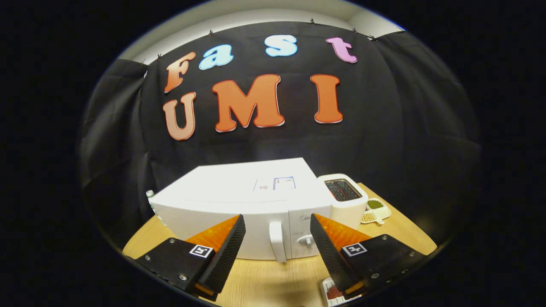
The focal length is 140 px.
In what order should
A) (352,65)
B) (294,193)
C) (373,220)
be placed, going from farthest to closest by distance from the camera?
(352,65)
(373,220)
(294,193)

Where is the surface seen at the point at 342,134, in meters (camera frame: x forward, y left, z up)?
(0.622, -0.317, 0.136)

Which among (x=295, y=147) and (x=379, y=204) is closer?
(x=379, y=204)

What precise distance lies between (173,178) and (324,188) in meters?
1.018

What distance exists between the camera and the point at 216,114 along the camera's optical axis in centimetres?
63.1

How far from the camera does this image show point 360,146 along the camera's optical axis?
0.630 meters

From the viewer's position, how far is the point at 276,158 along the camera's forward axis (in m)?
0.683

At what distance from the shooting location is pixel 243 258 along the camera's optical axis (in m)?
0.266

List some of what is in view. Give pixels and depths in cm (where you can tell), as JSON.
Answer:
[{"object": "white microwave", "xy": [239, 195], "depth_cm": 23.0}, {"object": "small sticker", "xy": [276, 183], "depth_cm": 27.4}, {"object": "round control knob", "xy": [306, 241], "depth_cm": 21.8}, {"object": "wooden table", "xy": [273, 277]}, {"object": "vertical door handle", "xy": [277, 241], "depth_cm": 18.6}, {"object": "white toaster", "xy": [343, 198], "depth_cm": 30.9}]

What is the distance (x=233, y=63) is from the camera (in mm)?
542

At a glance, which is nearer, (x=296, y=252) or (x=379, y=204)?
(x=296, y=252)

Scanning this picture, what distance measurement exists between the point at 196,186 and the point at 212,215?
11.7 centimetres

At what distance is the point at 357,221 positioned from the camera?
30.1cm

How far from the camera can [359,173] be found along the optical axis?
2.205 ft

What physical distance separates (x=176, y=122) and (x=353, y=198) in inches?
37.85

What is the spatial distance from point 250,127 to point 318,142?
33.4 centimetres

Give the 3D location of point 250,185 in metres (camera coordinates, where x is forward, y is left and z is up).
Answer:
(0.274, 0.055, -0.060)

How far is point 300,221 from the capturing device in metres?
0.202
